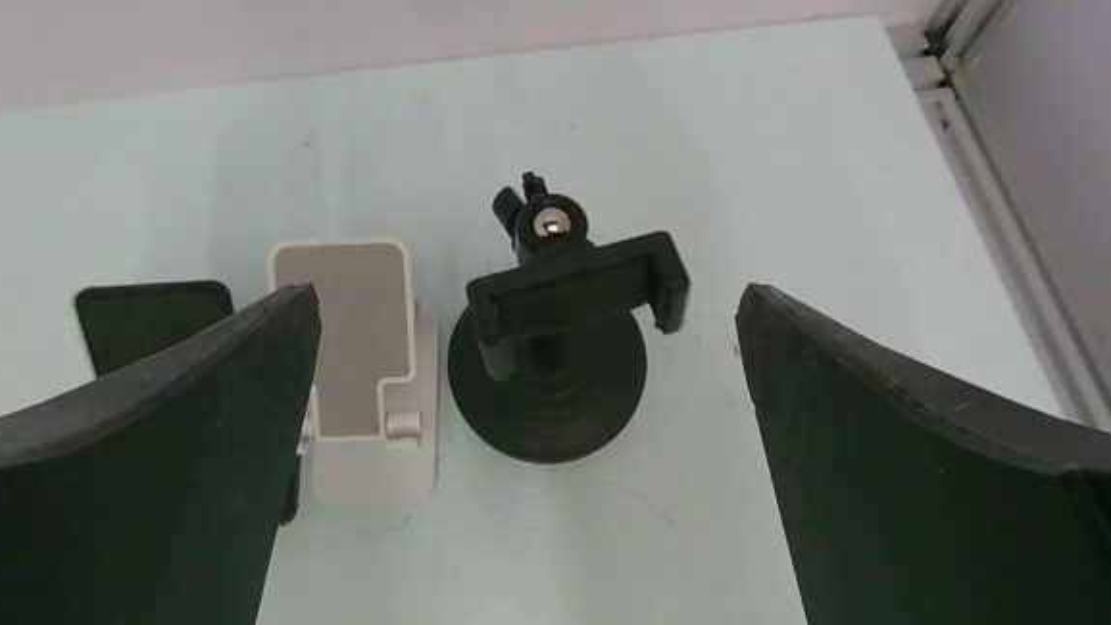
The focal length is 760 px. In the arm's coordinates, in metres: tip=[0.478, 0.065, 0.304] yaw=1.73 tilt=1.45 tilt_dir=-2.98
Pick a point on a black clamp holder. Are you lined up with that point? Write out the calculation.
Black clamp holder: at (573, 295)
Where the gripper would land if it went straight down: (553, 537)
Offset right in the image ≈ 0.011 m
Offset up in the image ≈ 0.049 m
Image right, in the arm's axes = (cos(yaw), sin(yaw)) = (cos(1.73), sin(1.73)) = (-0.159, 0.987)
Image up, in the arm's axes = (-sin(yaw), cos(yaw)) = (-0.987, -0.159)
Move = offset right × image right + offset up × image up = 0.011 × (-0.159, 0.987) + 0.049 × (-0.987, -0.159) = (-0.050, 0.003) m
New position = tip + move = (0.478, 0.065) + (-0.050, 0.003) = (0.428, 0.068) m
Length of the move = √((-0.050)² + 0.003²) = 0.050 m
Lined up (within 0.02 m)? 0.050 ≥ 0.02, so no
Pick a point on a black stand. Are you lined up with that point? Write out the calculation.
Black stand: at (550, 375)
Where the gripper would land if it went straight down: (553, 537)
Offset right in the image ≈ 0.000 m
Offset up in the image ≈ 0.078 m
Image right, in the arm's axes = (cos(yaw), sin(yaw)) = (cos(1.73), sin(1.73)) = (-0.159, 0.987)
Image up, in the arm's axes = (-sin(yaw), cos(yaw)) = (-0.987, -0.159)
Move = offset right × image right + offset up × image up = 0.000 × (-0.159, 0.987) + 0.078 × (-0.987, -0.159) = (-0.077, -0.012) m
New position = tip + move = (0.478, 0.065) + (-0.077, -0.012) = (0.401, 0.053) m
Length of the move = √((-0.077)² + (-0.012)²) = 0.078 m
Lined up (within 0.02 m)? 0.078 ≥ 0.02, so no
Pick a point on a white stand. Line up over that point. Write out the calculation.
White stand: at (370, 366)
Where the gripper would land if it went straight down: (553, 537)
Offset right in the image ≈ -0.081 m
Offset up in the image ≈ 0.059 m
Image right, in the arm's axes = (cos(yaw), sin(yaw)) = (cos(1.73), sin(1.73)) = (-0.159, 0.987)
Image up, in the arm's axes = (-sin(yaw), cos(yaw)) = (-0.987, -0.159)
Move = offset right × image right + offset up × image up = -0.081 × (-0.159, 0.987) + 0.059 × (-0.987, -0.159) = (-0.045, -0.089) m
New position = tip + move = (0.478, 0.065) + (-0.045, -0.089) = (0.433, -0.024) m
Length of the move = √((-0.045)² + (-0.089)²) = 0.100 m
Lined up already (within 0.02 m)? 0.100 ≥ 0.02, so no
